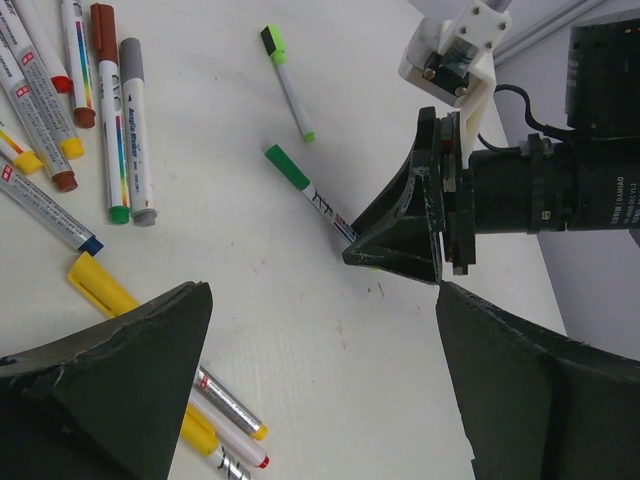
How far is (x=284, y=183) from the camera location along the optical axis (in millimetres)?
310

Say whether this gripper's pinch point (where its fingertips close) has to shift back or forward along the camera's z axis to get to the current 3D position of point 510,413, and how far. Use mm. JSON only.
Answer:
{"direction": "back", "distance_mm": 59}

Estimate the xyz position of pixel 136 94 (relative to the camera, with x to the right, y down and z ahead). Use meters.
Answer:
(-0.111, -0.090, 0.234)

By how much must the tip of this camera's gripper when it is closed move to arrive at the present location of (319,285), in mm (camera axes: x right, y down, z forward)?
(-1, 14, 154)

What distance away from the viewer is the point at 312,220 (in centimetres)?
32.0

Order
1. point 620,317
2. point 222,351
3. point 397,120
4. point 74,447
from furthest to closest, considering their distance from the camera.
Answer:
point 620,317
point 397,120
point 222,351
point 74,447

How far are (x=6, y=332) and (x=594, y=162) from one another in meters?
0.31

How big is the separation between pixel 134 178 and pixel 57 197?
1.54 inches

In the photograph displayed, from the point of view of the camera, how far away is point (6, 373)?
0.06 metres

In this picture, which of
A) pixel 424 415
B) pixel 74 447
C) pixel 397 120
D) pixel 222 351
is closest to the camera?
pixel 74 447

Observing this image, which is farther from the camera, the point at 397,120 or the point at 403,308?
the point at 397,120

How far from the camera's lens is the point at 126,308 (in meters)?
0.20

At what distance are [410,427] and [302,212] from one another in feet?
0.66

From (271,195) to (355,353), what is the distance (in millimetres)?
139

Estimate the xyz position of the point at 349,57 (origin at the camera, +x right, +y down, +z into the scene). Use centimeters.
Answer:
(3.3, -21.1, 44.1)

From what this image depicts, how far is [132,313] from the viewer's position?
0.11m

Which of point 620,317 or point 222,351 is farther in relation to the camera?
point 620,317

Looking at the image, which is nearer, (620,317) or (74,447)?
(74,447)

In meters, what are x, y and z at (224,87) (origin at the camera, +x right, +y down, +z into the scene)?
(-0.073, -0.119, 0.298)

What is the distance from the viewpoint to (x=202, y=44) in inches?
11.66

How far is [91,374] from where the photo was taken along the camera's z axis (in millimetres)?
76

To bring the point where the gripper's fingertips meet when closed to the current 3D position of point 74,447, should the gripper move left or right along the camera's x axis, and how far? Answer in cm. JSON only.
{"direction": "left", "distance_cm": 4.6}

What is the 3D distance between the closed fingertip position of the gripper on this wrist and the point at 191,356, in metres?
0.05

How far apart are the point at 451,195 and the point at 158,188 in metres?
0.18

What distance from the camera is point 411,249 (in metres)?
0.28

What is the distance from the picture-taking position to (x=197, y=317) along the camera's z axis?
13.8 cm

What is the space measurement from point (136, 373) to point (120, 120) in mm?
178
